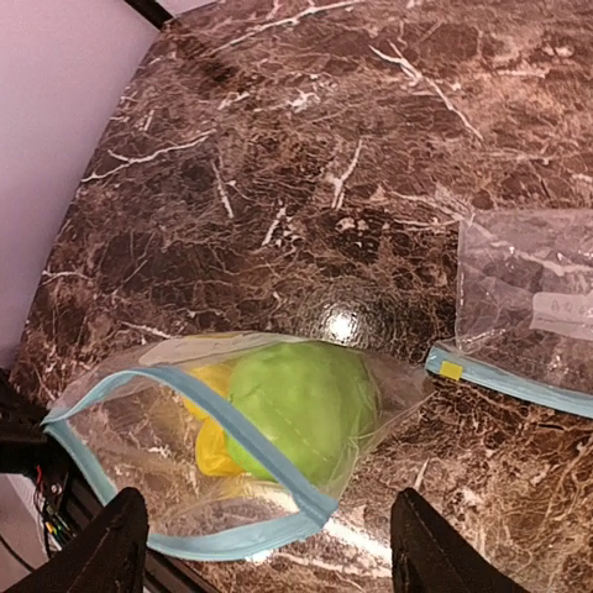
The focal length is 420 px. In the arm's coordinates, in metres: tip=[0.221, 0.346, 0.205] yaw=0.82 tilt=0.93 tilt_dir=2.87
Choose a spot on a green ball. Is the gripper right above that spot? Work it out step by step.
Green ball: at (305, 392)
Going straight down, the gripper lands at: (427, 460)
Offset right in the picture ~ -0.026 m
Offset up in the picture ~ 0.039 m
Picture right, in the arm's axes = (cos(yaw), sin(yaw)) = (cos(0.82), sin(0.82)) = (0.682, 0.731)
Picture up, in the arm's axes = (-sin(yaw), cos(yaw)) = (-0.731, 0.682)
Move = offset right * picture right + offset up * picture up = -0.026 * (0.682, 0.731) + 0.039 * (-0.731, 0.682) = (-0.046, 0.008) m
New position = tip + move = (0.221, 0.346) + (-0.046, 0.008) = (0.175, 0.354) m
Length of the move = sqrt((-0.046)**2 + 0.008**2) = 0.047 m
Lined up (within 0.02 m)? 0.047 >= 0.02, so no
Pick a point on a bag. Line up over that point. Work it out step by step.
Bag: at (566, 321)
Going straight down, the gripper lands at: (427, 460)
Offset right in the picture ~ 0.102 m
Offset up in the picture ~ 0.077 m
Picture right, in the arm's axes = (cos(yaw), sin(yaw)) = (cos(0.82), sin(0.82)) = (0.682, 0.731)
Picture up, in the arm's axes = (-sin(yaw), cos(yaw)) = (-0.731, 0.682)
Move = offset right * picture right + offset up * picture up = 0.102 * (0.682, 0.731) + 0.077 * (-0.731, 0.682) = (0.013, 0.127) m
New position = tip + move = (0.221, 0.346) + (0.013, 0.127) = (0.234, 0.473) m
Length of the move = sqrt(0.013**2 + 0.127**2) = 0.128 m
Lined up before the move (within 0.02 m)? 0.128 >= 0.02, so no
